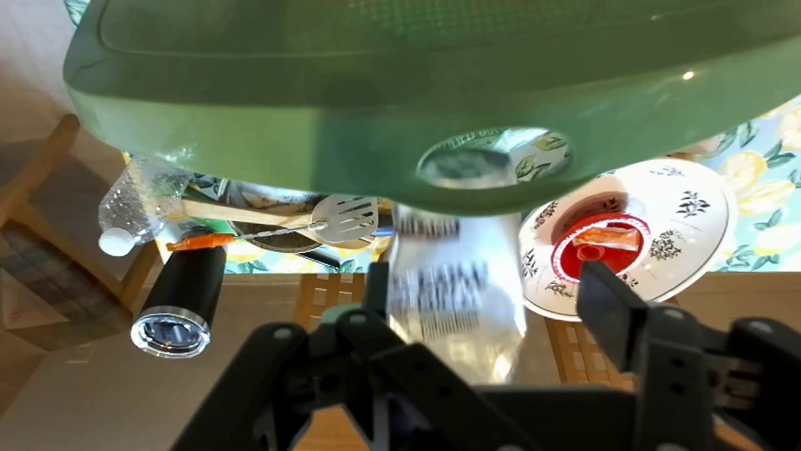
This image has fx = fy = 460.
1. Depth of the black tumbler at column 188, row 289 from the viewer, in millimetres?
Somewhere near 606mm.
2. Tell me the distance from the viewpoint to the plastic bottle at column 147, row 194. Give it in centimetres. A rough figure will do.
Roughly 50cm.
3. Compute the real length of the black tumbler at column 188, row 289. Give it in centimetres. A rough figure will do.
I make the black tumbler at column 188, row 289 about 15cm.
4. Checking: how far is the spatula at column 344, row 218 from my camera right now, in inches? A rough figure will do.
Roughly 24in from the viewpoint.
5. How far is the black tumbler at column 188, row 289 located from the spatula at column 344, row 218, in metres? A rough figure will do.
Looks like 0.23m.
